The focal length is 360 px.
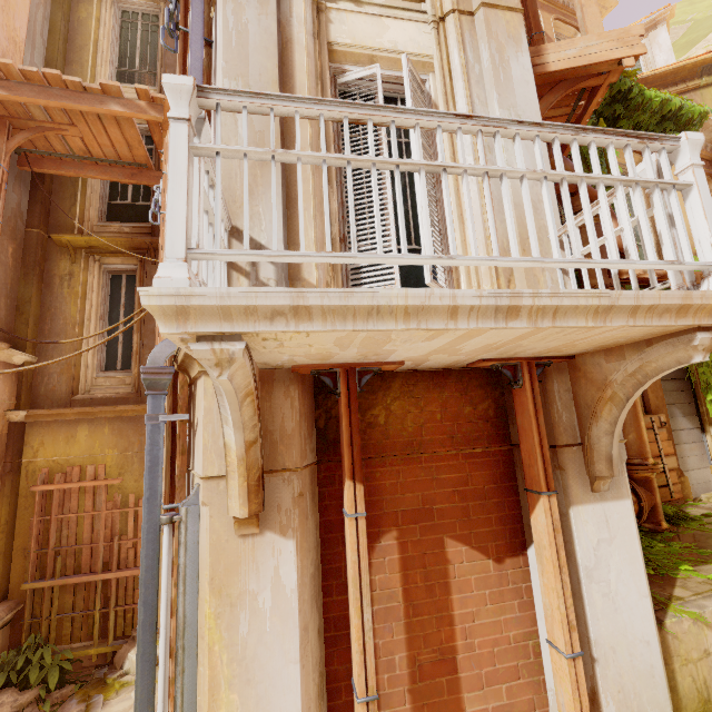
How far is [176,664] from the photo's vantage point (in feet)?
7.38

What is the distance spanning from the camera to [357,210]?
12.5ft

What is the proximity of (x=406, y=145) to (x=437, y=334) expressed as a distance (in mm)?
3216

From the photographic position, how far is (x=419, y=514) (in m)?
3.00

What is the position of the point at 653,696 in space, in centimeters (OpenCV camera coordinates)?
(223, 256, 267)

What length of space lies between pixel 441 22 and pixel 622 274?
446 centimetres

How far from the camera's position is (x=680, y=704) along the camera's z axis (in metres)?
2.91

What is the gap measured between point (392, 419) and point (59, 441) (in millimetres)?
7212

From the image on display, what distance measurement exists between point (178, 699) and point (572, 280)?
4.32 m

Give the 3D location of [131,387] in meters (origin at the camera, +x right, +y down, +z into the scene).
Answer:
(-4.81, 0.68, 7.64)

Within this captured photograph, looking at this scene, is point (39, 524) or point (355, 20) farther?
point (39, 524)

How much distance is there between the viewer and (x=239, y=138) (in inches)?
123

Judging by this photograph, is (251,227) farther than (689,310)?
Yes

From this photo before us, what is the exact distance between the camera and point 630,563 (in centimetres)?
284

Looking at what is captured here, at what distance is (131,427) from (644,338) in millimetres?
8161

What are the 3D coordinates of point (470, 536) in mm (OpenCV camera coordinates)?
(973, 1543, 3039)

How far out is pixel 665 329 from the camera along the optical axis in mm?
2143

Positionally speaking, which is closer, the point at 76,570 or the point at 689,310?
the point at 689,310

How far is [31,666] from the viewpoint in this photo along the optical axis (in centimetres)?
579

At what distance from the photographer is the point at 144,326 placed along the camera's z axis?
780 cm

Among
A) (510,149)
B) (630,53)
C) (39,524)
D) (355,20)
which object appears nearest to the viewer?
(510,149)

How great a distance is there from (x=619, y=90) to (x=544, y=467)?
31.6 feet

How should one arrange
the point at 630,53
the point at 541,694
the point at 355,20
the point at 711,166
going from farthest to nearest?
the point at 711,166 → the point at 630,53 → the point at 355,20 → the point at 541,694
